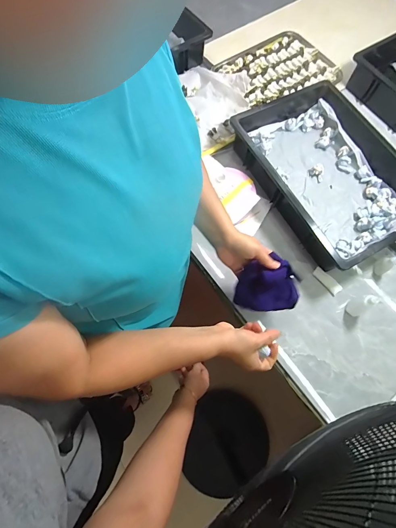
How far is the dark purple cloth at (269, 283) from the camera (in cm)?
53.7
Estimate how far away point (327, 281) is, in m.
0.627
